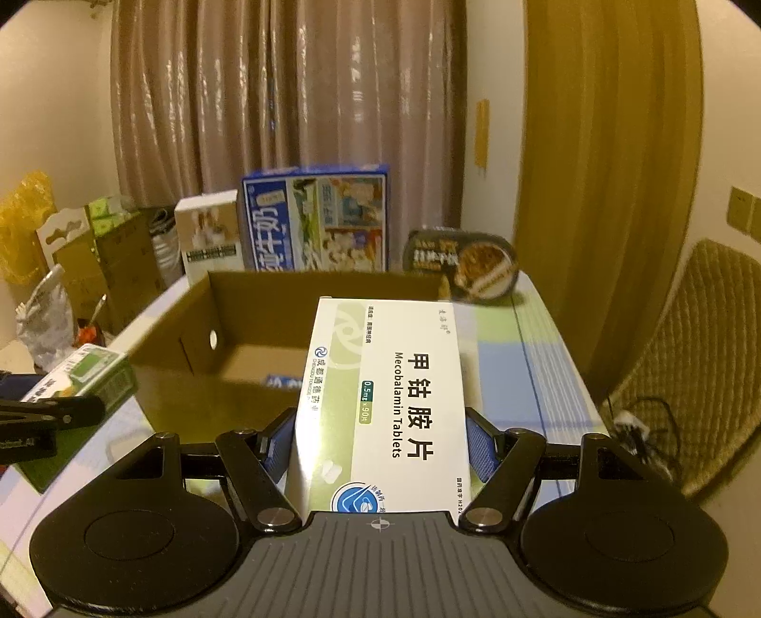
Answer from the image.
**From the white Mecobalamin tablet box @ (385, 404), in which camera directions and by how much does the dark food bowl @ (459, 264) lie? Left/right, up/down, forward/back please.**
137 mm right, 135 mm up and 475 mm forward

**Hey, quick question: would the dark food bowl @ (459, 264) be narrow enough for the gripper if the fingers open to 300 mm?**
yes

